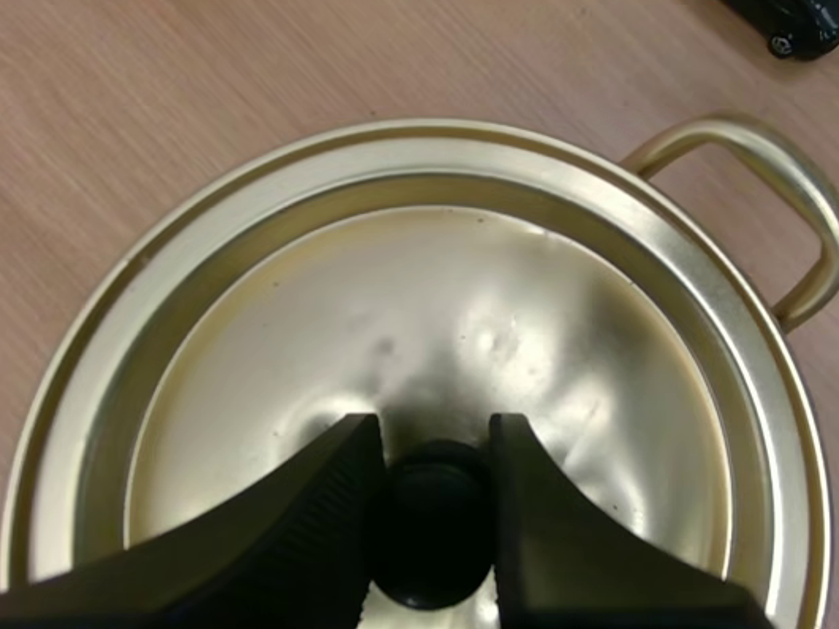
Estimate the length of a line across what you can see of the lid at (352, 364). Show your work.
Actual span ≈ 16.4 cm
Endpoints: (67, 338), (809, 407)
Apparent span = √((809 - 67)² + (407 - 338)²) = 745 px
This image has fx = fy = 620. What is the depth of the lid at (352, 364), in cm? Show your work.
Depth = focal length · actual span / apparent span = 620 · 16.4 / 745 = 13.6 cm
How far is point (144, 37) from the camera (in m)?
0.220
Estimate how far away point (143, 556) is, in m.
0.068
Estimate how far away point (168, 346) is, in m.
0.141
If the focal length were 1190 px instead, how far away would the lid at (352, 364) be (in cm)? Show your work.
Depth = focal length · actual span / apparent span = 1190 · 16.4 / 745 = 26.2 cm
